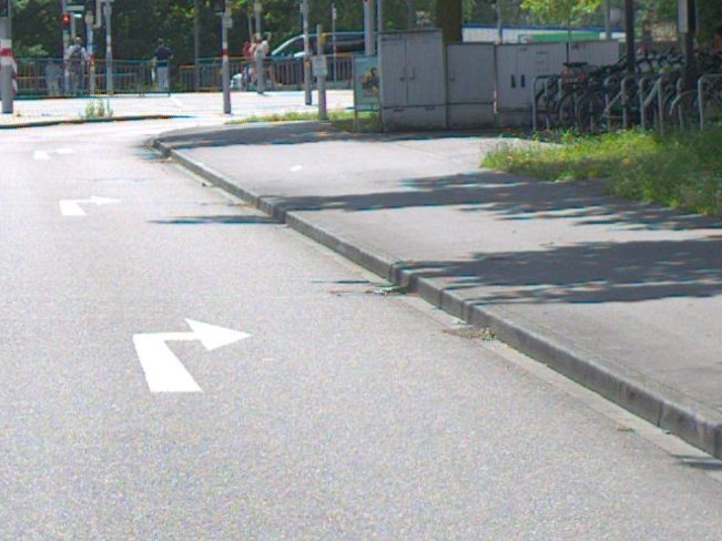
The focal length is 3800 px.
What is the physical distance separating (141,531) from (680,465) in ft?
8.97

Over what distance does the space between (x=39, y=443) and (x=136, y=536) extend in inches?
117

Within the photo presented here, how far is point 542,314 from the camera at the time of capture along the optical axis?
849 inches

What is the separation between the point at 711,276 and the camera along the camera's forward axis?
2383 centimetres

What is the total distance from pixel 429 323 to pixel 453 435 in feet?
21.6

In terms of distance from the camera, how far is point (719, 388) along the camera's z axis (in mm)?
16621

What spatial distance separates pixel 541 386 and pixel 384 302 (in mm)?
6133

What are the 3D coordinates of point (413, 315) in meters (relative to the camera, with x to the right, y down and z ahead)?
(0.32, 0.27, 23.21)

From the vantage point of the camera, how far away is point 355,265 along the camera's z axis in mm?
28398

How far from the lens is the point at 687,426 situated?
52.2 ft

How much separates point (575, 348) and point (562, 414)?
2671 mm

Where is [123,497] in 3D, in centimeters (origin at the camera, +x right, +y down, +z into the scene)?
(-85, 81, 1365)

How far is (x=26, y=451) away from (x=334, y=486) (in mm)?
1757

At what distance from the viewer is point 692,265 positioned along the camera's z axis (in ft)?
82.7

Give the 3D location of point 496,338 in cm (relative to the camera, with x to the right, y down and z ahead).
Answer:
(75, 37, 2113)

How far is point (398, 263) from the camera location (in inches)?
1115

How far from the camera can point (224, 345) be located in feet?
68.6

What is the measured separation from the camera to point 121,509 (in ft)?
43.7
